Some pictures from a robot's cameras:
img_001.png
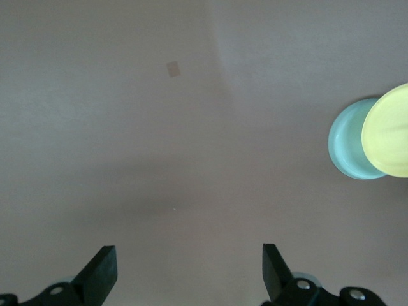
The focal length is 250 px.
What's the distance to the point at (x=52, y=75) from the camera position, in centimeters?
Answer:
53.5
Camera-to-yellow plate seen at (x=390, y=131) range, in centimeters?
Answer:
39.8
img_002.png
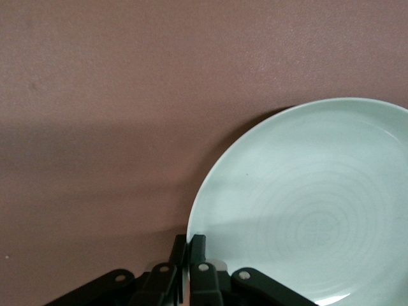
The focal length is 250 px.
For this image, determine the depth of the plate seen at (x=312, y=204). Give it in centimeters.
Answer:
16.5
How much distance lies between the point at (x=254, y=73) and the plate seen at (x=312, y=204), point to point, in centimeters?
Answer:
9.4
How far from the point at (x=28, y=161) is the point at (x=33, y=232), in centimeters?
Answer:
4.7
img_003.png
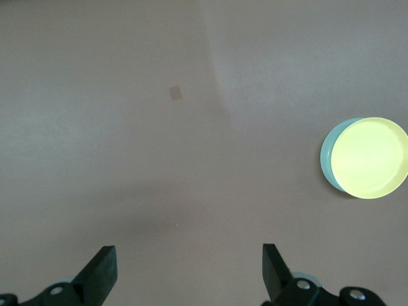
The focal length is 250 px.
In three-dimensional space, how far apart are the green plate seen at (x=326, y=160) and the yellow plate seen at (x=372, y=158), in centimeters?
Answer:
10.9
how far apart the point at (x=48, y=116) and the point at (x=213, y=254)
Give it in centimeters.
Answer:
52.1
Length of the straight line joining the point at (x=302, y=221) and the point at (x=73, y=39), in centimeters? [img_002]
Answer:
17.9
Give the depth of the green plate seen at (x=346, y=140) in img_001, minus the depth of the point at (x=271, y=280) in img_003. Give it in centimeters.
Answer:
38.4
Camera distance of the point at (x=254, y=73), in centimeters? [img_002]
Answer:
14.6
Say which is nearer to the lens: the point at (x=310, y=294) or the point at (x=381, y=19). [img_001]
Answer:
point at (x=310, y=294)
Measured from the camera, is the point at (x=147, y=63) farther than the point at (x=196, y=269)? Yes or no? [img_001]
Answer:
No.
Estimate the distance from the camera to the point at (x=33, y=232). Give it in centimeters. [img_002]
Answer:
15.7
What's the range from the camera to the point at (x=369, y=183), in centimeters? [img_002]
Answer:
16.4
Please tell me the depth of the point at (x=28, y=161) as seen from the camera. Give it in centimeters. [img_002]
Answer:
14.7
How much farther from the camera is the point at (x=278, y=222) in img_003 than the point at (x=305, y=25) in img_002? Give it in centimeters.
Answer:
46.6
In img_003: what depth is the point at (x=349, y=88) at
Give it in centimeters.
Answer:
57.2
